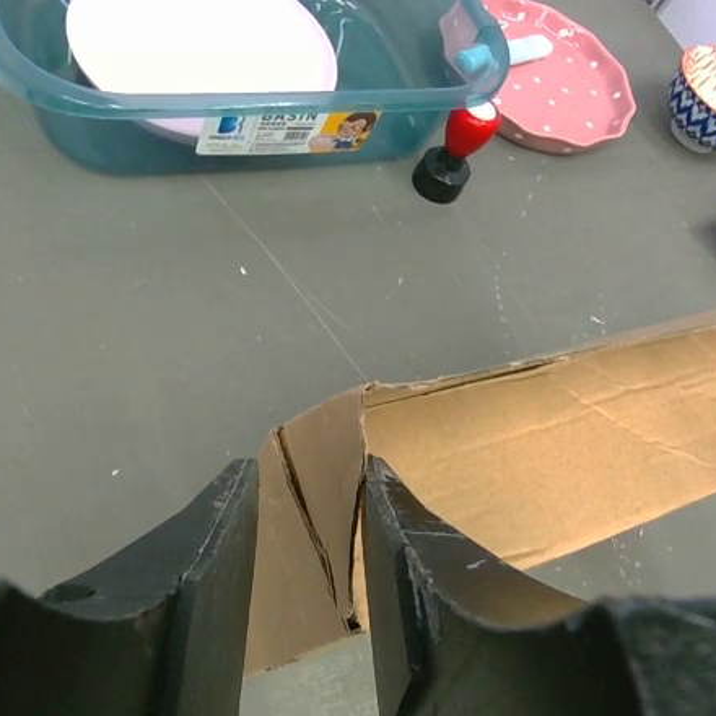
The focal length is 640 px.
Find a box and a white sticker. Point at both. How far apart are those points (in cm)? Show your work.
Box: pixel (545, 456), depth ≈ 20.1 cm
White sticker: pixel (267, 134), depth ≈ 41.8 cm
Gap across the image ≈ 21.5 cm
Depth gap = 41.8 - 20.1 = 21.7 cm
Total distance = √(gap across the image² + depth gap²) = √(21.5² + 21.7²) = 30.5 cm
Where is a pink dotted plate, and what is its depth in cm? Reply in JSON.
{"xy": [567, 101], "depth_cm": 58.6}
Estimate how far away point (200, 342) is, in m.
0.39
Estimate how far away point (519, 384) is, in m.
0.21
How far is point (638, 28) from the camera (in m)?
0.70
